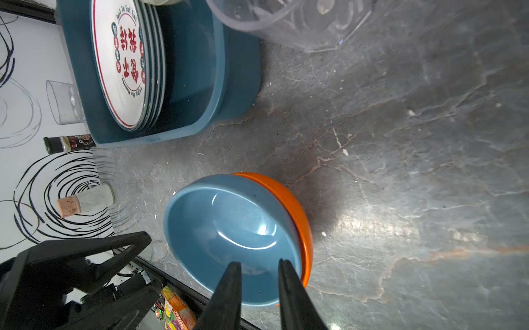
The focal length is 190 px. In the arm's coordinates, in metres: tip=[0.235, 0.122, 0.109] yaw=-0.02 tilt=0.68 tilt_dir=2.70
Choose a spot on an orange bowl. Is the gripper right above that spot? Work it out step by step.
Orange bowl: at (278, 189)
Where the gripper would land: (289, 234)
Error right in the picture ≈ -0.016 m
Error up in the picture ≈ 0.023 m
Picture right, in the arm's axes = (cos(yaw), sin(yaw)) = (cos(-0.02), sin(-0.02)) = (1.000, -0.020)
Picture up, in the arm's axes = (-sin(yaw), cos(yaw)) = (0.020, 1.000)
Move = error right * picture right + error up * picture up = -0.016 * (1.000, -0.020) + 0.023 * (0.020, 1.000) = (-0.016, 0.023) m
Goal = tip + move = (0.235, 0.122) + (-0.016, 0.023) = (0.219, 0.145) m
Length of the move = sqrt((-0.016)^2 + 0.023^2) = 0.028 m
Lined up (within 0.02 m)? 0.028 >= 0.02, so no
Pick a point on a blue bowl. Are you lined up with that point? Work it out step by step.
Blue bowl: at (226, 221)
Where the gripper would land: (289, 234)
Error right in the picture ≈ -0.078 m
Error up in the picture ≈ -0.024 m, after correcting for the viewing angle (in raw pixels, the point is above the landing spot)
Picture right, in the arm's axes = (cos(yaw), sin(yaw)) = (cos(-0.02), sin(-0.02)) = (1.000, -0.020)
Picture up, in the arm's axes = (-sin(yaw), cos(yaw)) = (0.020, 1.000)
Move = error right * picture right + error up * picture up = -0.078 * (1.000, -0.020) + (-0.024) * (0.020, 1.000) = (-0.078, -0.022) m
Goal = tip + move = (0.235, 0.122) + (-0.078, -0.022) = (0.157, 0.100) m
Length of the move = sqrt((-0.078)^2 + (-0.022)^2) = 0.081 m
Lined up (within 0.02 m)? 0.081 >= 0.02, so no
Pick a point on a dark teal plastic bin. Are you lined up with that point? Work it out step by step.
Dark teal plastic bin: at (193, 41)
Where the gripper would land: (289, 234)
Error right in the picture ≈ -0.161 m
Error up in the picture ≈ 0.158 m
Picture right, in the arm's axes = (cos(yaw), sin(yaw)) = (cos(-0.02), sin(-0.02)) = (1.000, -0.020)
Picture up, in the arm's axes = (-sin(yaw), cos(yaw)) = (0.020, 1.000)
Move = error right * picture right + error up * picture up = -0.161 * (1.000, -0.020) + 0.158 * (0.020, 1.000) = (-0.158, 0.161) m
Goal = tip + move = (0.235, 0.122) + (-0.158, 0.161) = (0.077, 0.283) m
Length of the move = sqrt((-0.158)^2 + 0.161^2) = 0.226 m
Lined up (within 0.02 m)? 0.226 >= 0.02, so no
